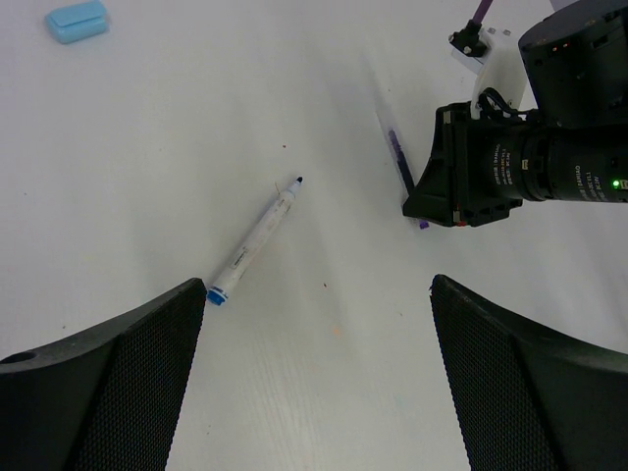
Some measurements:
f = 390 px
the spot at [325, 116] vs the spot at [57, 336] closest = The spot at [57, 336]
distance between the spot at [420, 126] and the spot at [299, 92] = 14.9 centimetres
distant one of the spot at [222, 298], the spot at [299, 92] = The spot at [299, 92]
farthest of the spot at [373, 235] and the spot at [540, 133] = The spot at [373, 235]
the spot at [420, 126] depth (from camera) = 44.7 centimetres
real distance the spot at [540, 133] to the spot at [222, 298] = 25.8 centimetres
